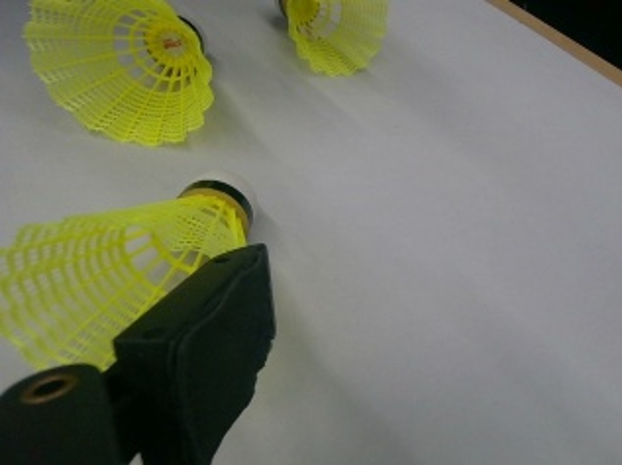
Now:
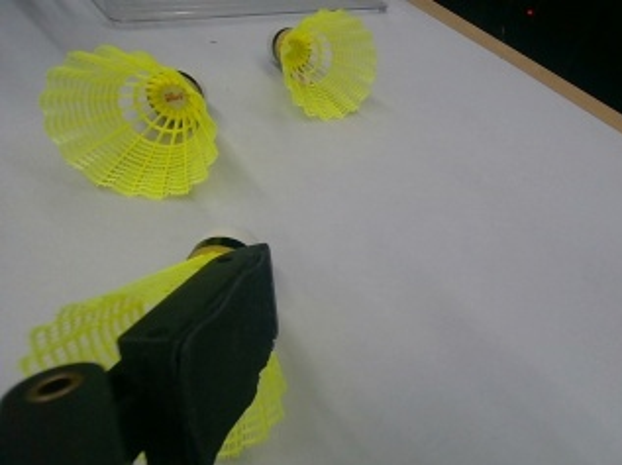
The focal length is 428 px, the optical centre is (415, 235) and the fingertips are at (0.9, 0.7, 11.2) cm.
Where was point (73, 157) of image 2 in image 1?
[63, 98]
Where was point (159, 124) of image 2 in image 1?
[157, 71]
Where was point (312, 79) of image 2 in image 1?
[320, 34]
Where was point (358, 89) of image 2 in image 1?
[367, 45]
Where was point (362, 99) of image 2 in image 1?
[371, 56]
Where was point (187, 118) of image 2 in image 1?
[185, 66]
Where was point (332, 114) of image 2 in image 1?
[339, 71]
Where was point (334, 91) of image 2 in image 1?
[342, 47]
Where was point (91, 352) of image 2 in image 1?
[71, 292]
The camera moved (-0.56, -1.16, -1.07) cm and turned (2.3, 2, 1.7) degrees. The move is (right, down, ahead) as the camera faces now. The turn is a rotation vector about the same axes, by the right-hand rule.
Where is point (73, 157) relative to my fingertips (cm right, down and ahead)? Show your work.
Same point in image 1: (63, 98)
Lens distortion: small
With the camera's turn undone = (63, 98) rotated by (-2.3, -2, -1.7) degrees = (38, 124)
Disparity in x = 38 − 73 = -35 px
Pixels from centre = 38 − 415 = -377 px
Depth = (focal length × move right − pixels from centre × move ahead) ÷ disparity = (428 × (-0.56) − (-377) × (-1.07)) ÷ (-35) = (-239.68 − 403.39) ÷ (-35) = -643.07 ÷ (-35) = 18.4 cm
Right of the camera ≈ -14.9 cm
Down from the camera ≈ -3.4 cm
From the fingertips = (right, down, depth) − fingertips = (-14.9, -3.4, 18.4) − (0.9, 0.7, 11.2) = (-15.8, -4.1, 7.2) cm
If I closed now, would that point be between the fingertips? no
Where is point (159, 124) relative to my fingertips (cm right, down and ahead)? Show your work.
Same point in image 1: (157, 71)
Lens distortion: small
With the camera's turn undone = (157, 71) rotated by (-2.3, -2, -1.7) degrees = (135, 95)
Disparity in y = 95 − 124 = -29 px
Pixels from centre = 95 − 235 = -140 px
Depth = (focal length × move down − pixels from centre × move ahead) ÷ disparity = (428 × (-1.16) − (-140) × (-1.07)) ÷ (-29) = (-496.48 − 149.8) ÷ (-29) = -646.28 ÷ (-29) = 22.3 cm
Right of the camera = (x − centre x) × depth ÷ focal length = (159 − 415) × 22.3 ÷ 428 = -13.3 cm
Down from the camera = (y − centre y) × depth ÷ focal length = (124 − 235) × 22.3 ÷ 428 = -5.8 cm
From the fingertips = (right, down, depth) − fingertips = (-13.3, -5.8, 22.3) − (0.9, 0.7, 11.2) = (-14.2, -6.5, 11.1) cm
If I closed now, would that point be between the fingertips? no
